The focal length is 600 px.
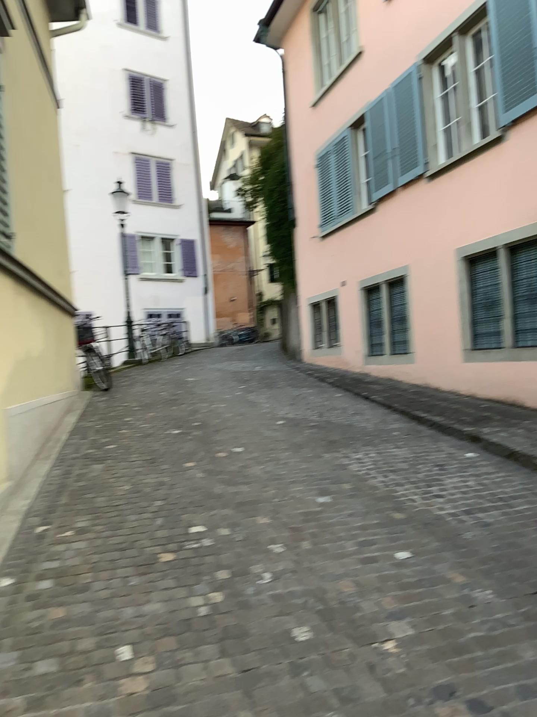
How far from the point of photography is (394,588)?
2869 millimetres

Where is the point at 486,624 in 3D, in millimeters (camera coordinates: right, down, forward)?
(930, 1147, 2566)

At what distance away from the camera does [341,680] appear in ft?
7.27

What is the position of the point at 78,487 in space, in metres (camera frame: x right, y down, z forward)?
(-1.38, 0.95, 4.33)

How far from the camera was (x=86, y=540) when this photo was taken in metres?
3.45

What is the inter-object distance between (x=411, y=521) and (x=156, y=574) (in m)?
1.57

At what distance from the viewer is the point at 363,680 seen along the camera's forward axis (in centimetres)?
221

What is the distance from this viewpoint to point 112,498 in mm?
4133

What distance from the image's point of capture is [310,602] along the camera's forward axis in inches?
109

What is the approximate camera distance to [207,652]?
239 centimetres

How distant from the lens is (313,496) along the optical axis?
13.6 ft

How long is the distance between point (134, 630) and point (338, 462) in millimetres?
2684

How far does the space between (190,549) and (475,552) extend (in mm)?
1560

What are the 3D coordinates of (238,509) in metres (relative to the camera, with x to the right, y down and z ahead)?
(-0.21, 1.00, 3.91)

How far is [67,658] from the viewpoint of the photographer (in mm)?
2365
